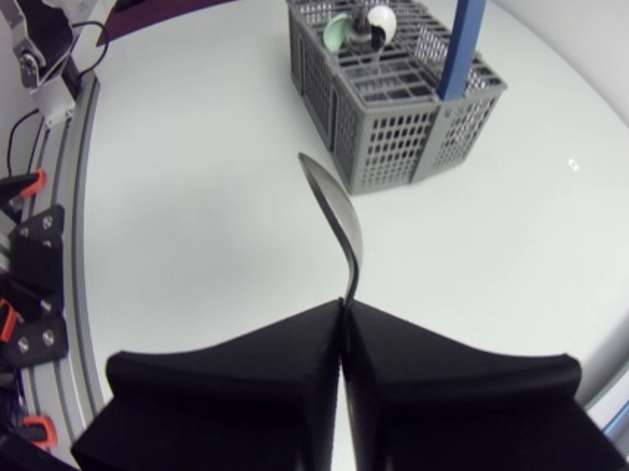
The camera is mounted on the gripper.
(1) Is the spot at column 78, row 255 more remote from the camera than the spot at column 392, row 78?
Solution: Yes
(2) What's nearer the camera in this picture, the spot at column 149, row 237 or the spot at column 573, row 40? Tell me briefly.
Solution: I'd say the spot at column 149, row 237.
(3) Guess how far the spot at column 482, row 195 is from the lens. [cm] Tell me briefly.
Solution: Maybe 33.0cm.
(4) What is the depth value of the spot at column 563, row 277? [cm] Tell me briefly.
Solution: The depth is 28.4cm.
